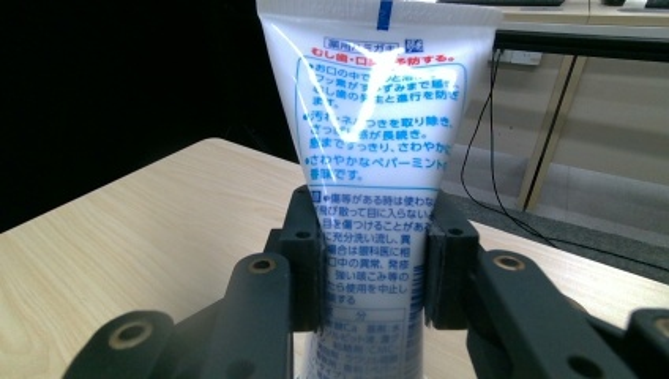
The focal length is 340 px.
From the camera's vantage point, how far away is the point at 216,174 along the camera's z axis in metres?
0.501

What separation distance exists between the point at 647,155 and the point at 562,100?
0.326 meters

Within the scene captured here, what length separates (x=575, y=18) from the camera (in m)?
1.073

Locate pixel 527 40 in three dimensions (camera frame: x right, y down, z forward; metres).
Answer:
(0.471, -0.361, 0.828)

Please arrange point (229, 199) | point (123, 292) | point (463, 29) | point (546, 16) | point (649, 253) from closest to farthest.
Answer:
point (463, 29)
point (123, 292)
point (229, 199)
point (546, 16)
point (649, 253)

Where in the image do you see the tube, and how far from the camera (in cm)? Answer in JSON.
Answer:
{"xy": [371, 158], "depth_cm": 7.8}

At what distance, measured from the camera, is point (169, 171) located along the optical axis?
514 mm

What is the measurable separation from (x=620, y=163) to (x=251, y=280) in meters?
1.507

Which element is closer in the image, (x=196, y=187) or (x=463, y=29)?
(x=463, y=29)

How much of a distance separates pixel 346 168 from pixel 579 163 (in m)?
1.477

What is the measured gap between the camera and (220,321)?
0.055 metres

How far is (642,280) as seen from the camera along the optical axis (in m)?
0.308

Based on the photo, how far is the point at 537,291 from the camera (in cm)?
6.2

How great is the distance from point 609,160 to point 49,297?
1.524 meters

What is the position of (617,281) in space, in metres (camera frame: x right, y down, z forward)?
(0.257, 0.084, 0.309)

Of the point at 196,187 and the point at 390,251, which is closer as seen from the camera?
the point at 390,251

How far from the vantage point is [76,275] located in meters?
0.344

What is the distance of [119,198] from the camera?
0.460 meters
